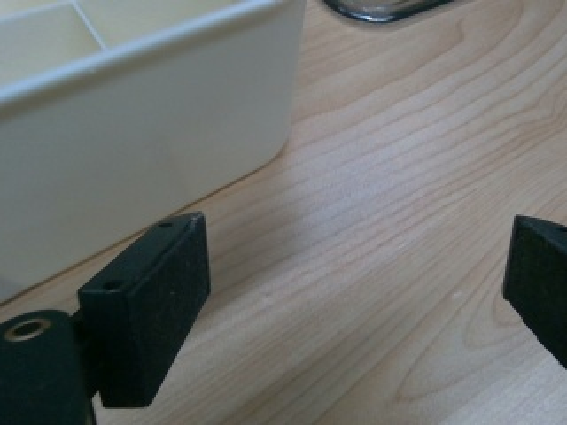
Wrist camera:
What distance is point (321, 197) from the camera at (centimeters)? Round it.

Somewhere near 16 cm.

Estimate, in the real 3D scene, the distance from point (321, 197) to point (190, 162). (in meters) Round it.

0.05 m or so.

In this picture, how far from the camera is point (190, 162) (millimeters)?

That's 128 mm.

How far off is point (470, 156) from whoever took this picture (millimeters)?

Roughly 166 mm from the viewpoint.

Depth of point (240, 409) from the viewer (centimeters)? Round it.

Somewhere near 12 cm.

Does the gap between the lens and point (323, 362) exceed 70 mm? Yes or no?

yes

